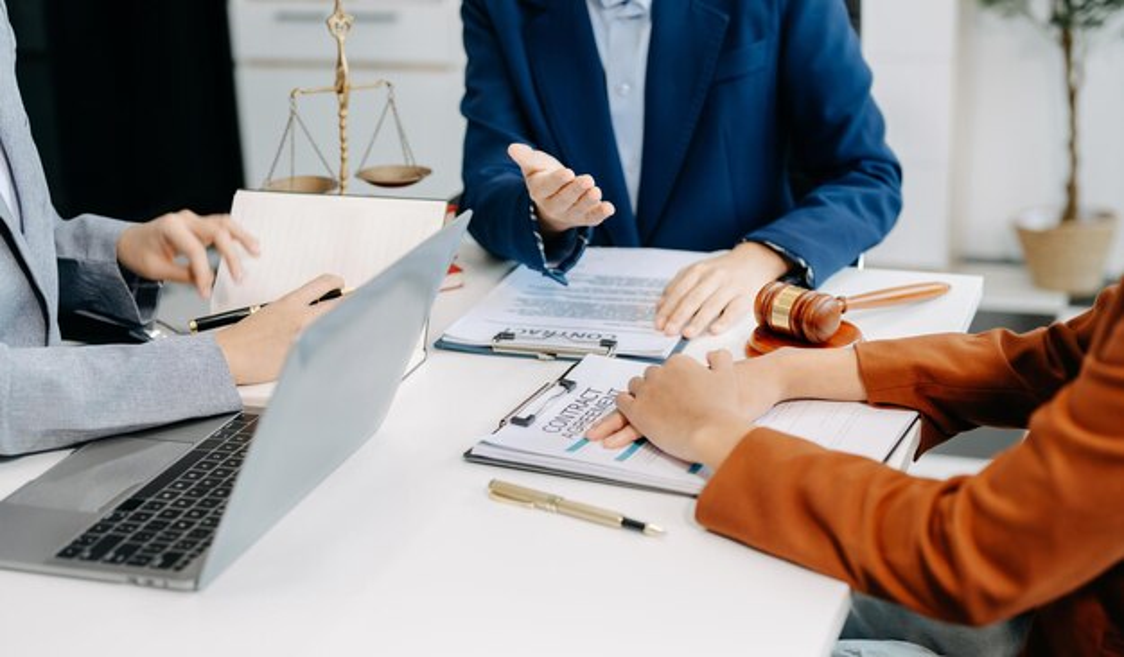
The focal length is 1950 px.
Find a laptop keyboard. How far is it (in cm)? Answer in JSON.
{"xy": [171, 507], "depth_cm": 124.6}
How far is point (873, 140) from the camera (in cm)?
186.5
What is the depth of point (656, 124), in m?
1.908
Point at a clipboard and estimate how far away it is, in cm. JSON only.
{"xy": [548, 349], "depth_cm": 151.7}
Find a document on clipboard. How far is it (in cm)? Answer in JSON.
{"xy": [641, 460], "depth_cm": 129.7}
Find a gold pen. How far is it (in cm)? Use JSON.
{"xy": [566, 507], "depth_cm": 124.4}
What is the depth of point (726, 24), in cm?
184.7
